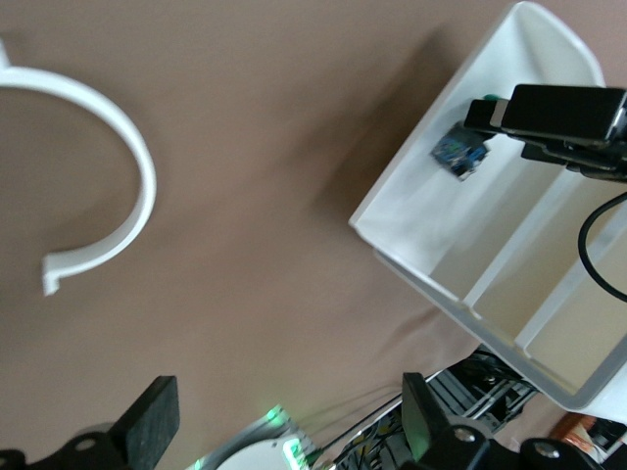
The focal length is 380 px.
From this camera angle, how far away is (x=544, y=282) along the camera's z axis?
0.377 meters

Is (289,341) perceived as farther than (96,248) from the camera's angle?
Yes

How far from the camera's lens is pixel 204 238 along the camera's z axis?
1.291 ft

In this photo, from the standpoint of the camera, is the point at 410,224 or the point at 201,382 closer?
the point at 410,224

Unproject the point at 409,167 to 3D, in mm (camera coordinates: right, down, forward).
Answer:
(91, -70, 370)

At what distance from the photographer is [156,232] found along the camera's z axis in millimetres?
365

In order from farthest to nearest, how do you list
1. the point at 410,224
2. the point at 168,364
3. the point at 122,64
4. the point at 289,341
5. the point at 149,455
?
the point at 289,341 → the point at 168,364 → the point at 410,224 → the point at 122,64 → the point at 149,455

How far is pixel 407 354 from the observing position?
0.721 meters

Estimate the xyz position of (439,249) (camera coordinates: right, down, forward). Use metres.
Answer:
(0.148, 0.012, 0.456)

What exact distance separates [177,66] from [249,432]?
1.738 feet

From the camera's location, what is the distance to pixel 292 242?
0.452 meters

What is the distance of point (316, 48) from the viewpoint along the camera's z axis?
35.4 cm

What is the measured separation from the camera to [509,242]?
39.8 cm

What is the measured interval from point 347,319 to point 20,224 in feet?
1.367

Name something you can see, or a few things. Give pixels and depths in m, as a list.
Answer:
- drawer (431,249): 0.453 m

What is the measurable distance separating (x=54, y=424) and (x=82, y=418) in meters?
0.026

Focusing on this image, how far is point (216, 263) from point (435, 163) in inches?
10.01

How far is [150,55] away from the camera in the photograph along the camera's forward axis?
29.3 centimetres
